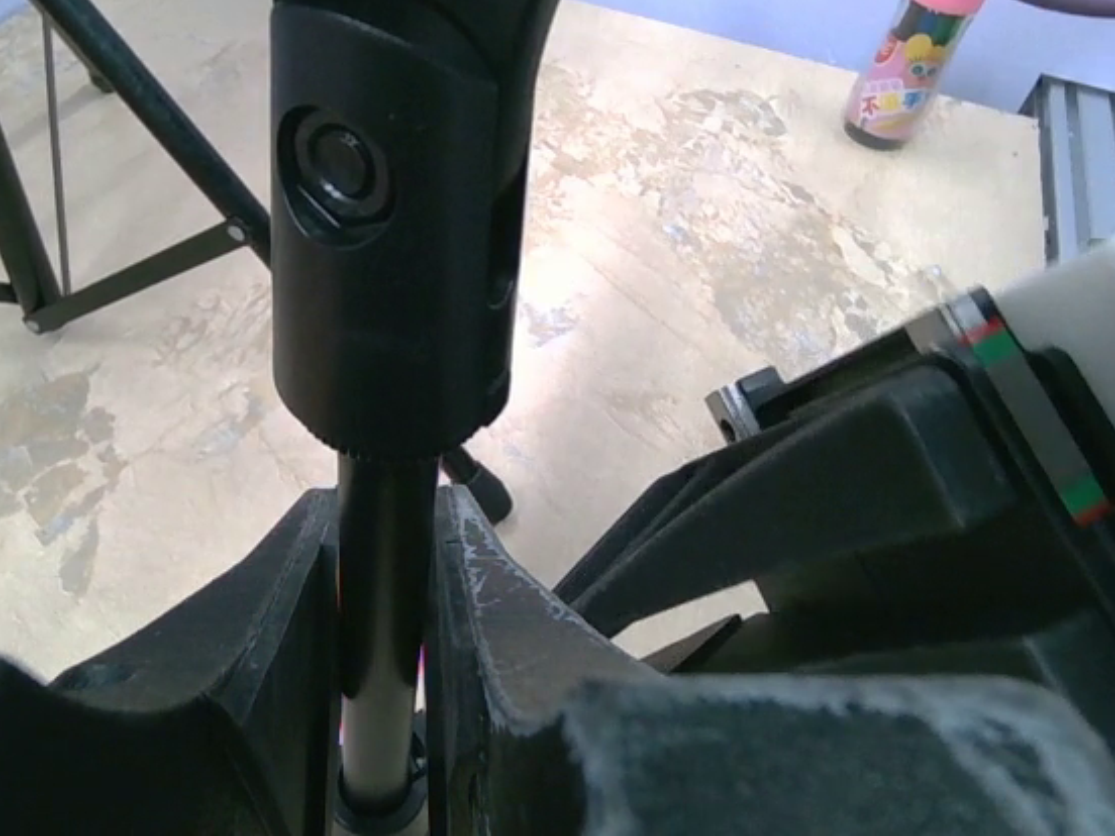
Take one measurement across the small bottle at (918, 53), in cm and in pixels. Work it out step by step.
Actual size ≈ 4.0 cm
Edges: (885, 36), (943, 67)
Apparent size = √((943 - 885)² + (67 - 36)²) = 66 px
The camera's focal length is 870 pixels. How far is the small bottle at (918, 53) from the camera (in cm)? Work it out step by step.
Distance from the camera = focal length × actual size / apparent size = 870 × 4.0 / 66 = 52.7 cm
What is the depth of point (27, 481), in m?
0.37
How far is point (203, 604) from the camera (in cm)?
9.4
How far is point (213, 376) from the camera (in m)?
0.41
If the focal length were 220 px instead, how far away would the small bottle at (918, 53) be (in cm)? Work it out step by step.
Distance from the camera = focal length × actual size / apparent size = 220 × 4.0 / 66 = 13.3 cm
